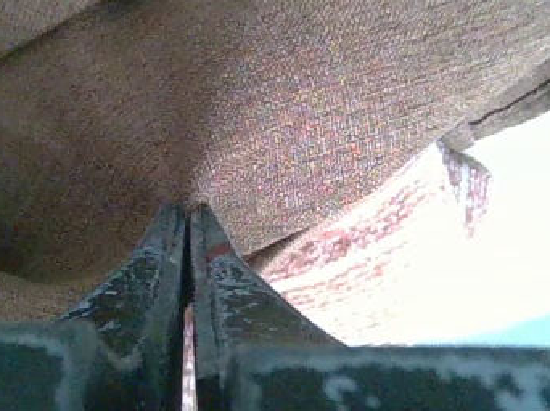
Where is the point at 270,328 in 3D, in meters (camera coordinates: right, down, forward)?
(-0.001, 0.015, 0.081)

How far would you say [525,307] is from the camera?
26.8cm

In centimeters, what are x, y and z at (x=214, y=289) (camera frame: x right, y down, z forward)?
(-0.9, 1.2, 9.5)

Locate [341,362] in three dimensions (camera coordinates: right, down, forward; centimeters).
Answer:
(0.3, 0.8, 3.5)

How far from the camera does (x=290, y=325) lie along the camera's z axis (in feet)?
0.28

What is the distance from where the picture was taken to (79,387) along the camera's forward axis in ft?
0.11

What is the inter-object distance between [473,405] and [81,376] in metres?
0.02

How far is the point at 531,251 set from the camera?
0.27m

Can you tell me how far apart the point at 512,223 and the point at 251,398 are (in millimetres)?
246

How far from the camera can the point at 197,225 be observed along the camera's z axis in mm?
128

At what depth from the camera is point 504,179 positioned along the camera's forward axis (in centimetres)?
26.0

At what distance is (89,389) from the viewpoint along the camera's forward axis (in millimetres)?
33

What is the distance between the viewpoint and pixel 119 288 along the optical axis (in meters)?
0.09

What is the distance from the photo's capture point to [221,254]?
0.11m

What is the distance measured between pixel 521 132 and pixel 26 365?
0.25m
